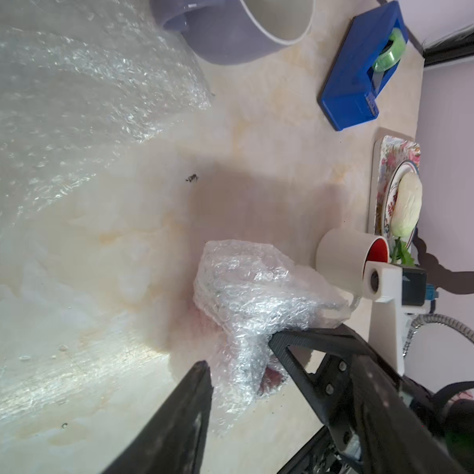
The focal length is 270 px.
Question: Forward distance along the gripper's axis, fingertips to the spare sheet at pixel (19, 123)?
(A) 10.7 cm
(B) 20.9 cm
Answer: A

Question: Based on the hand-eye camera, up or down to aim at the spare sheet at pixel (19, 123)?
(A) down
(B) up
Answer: B

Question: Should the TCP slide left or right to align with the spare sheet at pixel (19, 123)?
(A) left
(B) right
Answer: A

